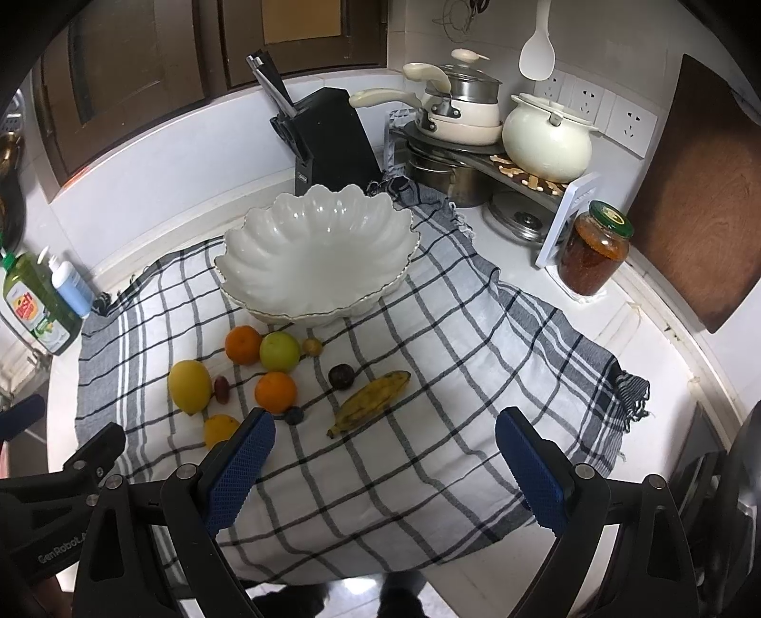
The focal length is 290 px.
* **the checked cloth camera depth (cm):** 25.9
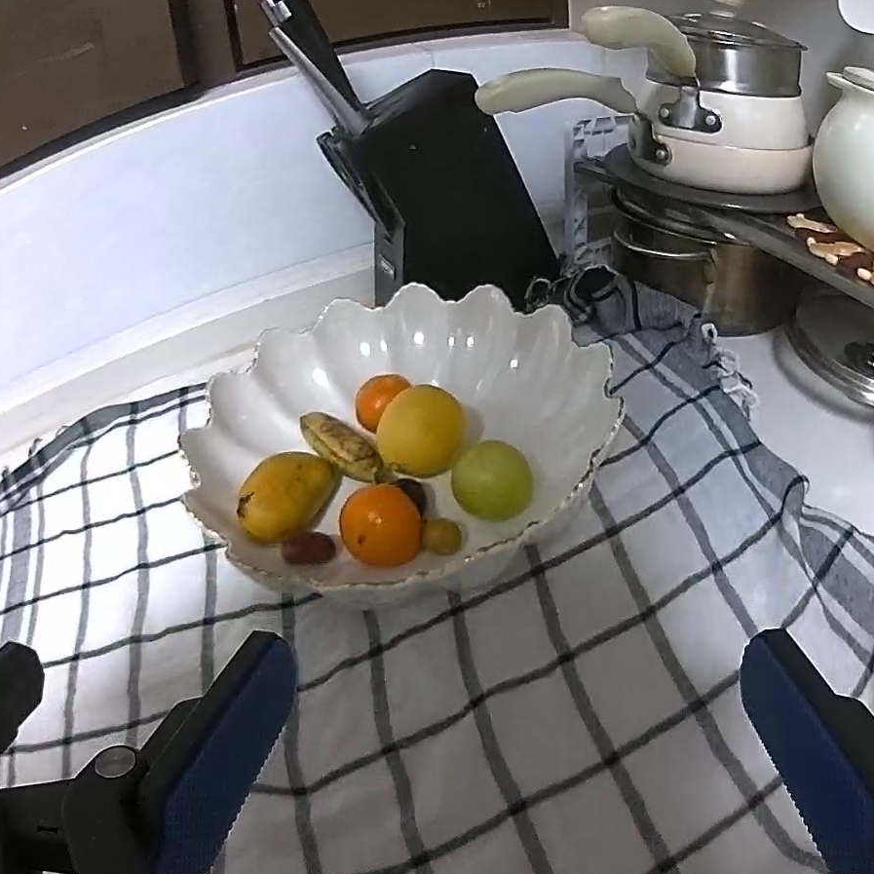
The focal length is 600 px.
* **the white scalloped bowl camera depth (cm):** 42.9
